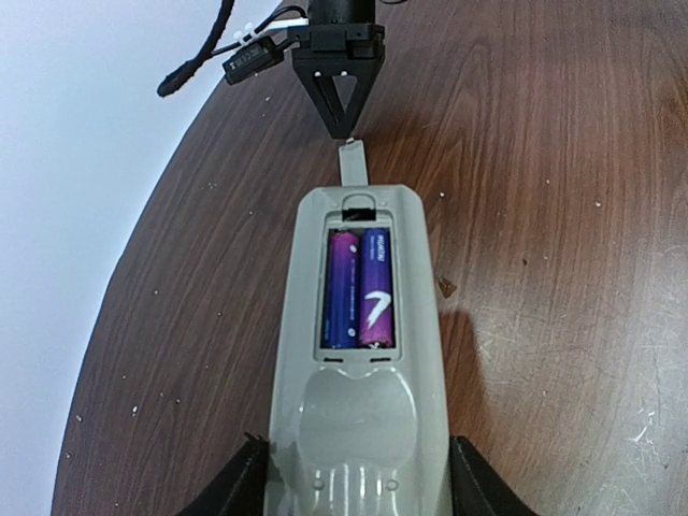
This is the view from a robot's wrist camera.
estimated depth of point x=350, y=364 (meters) = 0.094
viewer distance to point x=91, y=162 (meters) = 0.409
point x=81, y=69 depth value (meters) = 0.355
point x=384, y=195 distance to camera (meters) = 0.135
farther object (point x=46, y=162 | point x=211, y=84) = point x=211, y=84
viewer distance to point x=578, y=92 (meters) = 0.248
